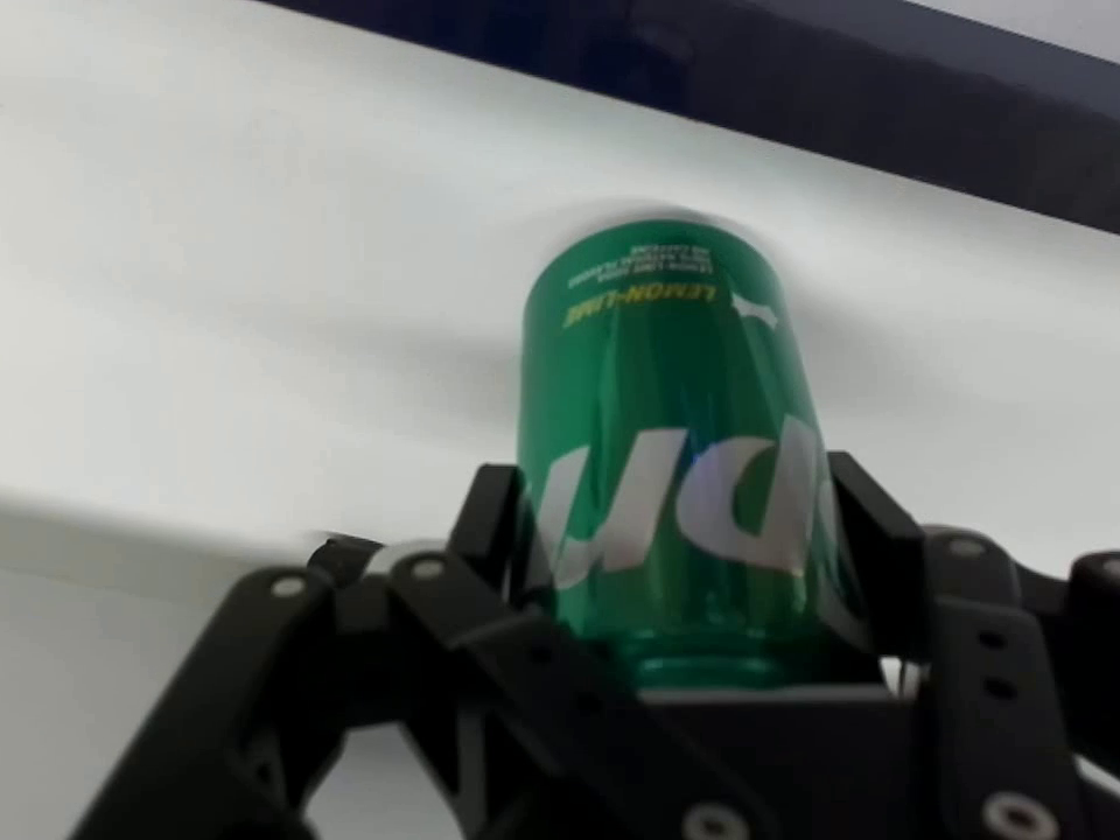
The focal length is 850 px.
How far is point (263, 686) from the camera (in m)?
0.098
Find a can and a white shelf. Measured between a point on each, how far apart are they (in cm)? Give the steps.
Can: pixel (659, 363), depth: about 14.6 cm
White shelf: pixel (273, 316), depth: about 22.8 cm
Offset in the image plane: about 9.0 cm
Depth offset = 22.8 - 14.6 = 8.2 cm
Distance = sqrt(offset in the image plane^2 + depth offset^2) = sqrt(9.0^2 + 8.2^2) = 12.2 cm
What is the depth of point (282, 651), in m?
0.104
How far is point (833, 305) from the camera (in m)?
0.197
